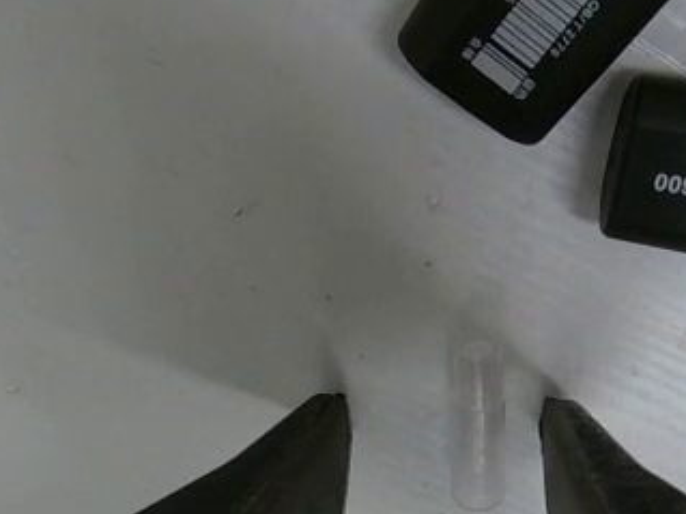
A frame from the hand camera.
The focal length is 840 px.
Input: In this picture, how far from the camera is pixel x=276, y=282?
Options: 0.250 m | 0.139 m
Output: 0.139 m
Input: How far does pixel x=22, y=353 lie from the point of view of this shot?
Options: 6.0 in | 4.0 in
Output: 6.0 in
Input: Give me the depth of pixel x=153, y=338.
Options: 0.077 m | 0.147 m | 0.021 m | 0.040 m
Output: 0.147 m
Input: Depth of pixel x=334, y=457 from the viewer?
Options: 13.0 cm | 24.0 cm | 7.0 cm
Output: 13.0 cm
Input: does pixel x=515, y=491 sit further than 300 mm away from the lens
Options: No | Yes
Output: No
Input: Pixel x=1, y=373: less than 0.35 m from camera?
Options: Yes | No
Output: Yes
